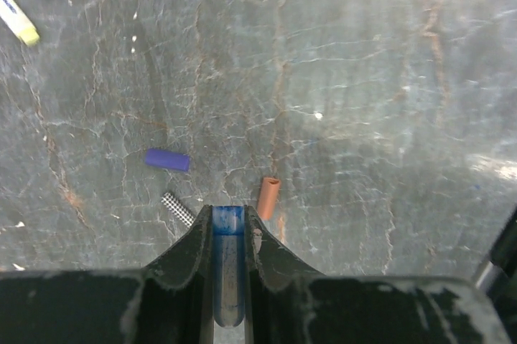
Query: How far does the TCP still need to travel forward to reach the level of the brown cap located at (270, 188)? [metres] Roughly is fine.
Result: Something like 0.05 m.
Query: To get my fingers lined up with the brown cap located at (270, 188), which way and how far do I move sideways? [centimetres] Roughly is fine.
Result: Something like 3 cm to the right.
